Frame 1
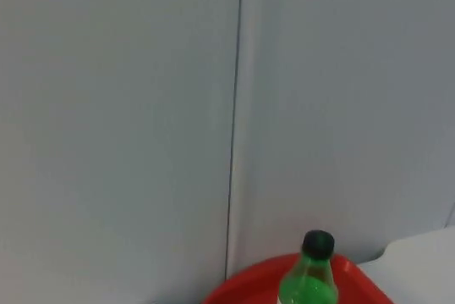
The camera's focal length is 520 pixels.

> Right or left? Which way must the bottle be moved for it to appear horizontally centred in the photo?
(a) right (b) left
(b)
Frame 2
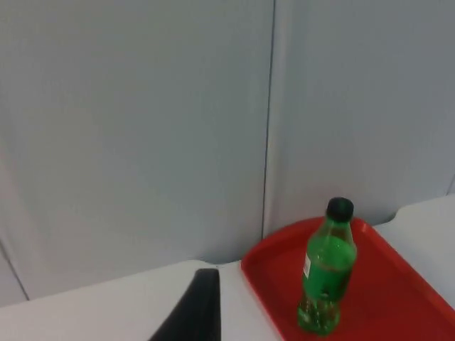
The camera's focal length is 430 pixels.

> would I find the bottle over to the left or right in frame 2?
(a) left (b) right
(b)
